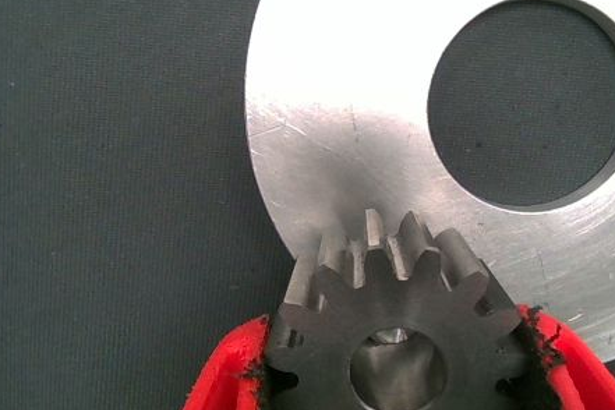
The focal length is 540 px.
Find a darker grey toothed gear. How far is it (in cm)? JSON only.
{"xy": [395, 324], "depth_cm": 8.2}
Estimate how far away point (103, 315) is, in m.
0.142
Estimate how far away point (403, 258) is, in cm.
8.8
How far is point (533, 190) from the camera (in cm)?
13.4
